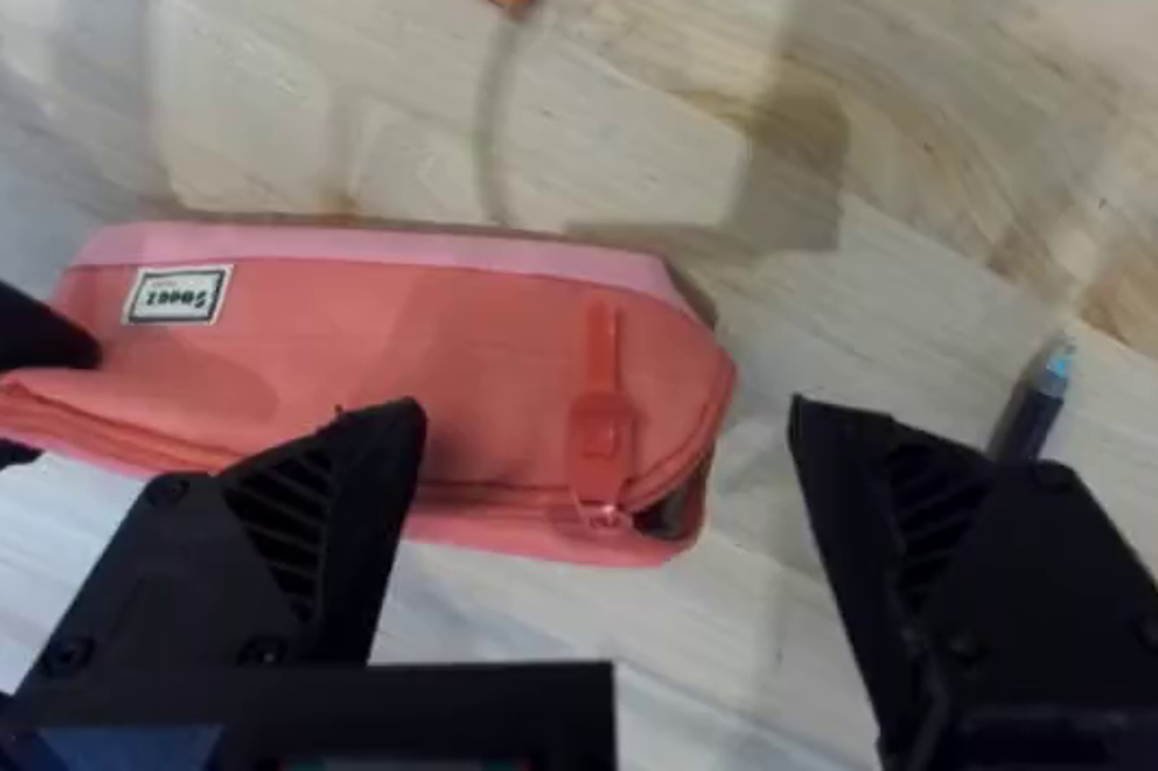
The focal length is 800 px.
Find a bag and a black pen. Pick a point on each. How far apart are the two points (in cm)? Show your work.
Bag: at (269, 326), depth: about 24.0 cm
Black pen: at (1036, 400), depth: about 26.2 cm
Difference in the image plane: about 24.3 cm
Depth difference = 26.2 - 24.0 = 2.2 cm
Total distance = sqrt(difference in the image plane^2 + depth difference^2) = sqrt(24.3^2 + 2.2^2) = 24.4 cm
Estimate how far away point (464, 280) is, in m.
0.244
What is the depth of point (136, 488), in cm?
35.5
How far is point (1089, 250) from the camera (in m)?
0.245
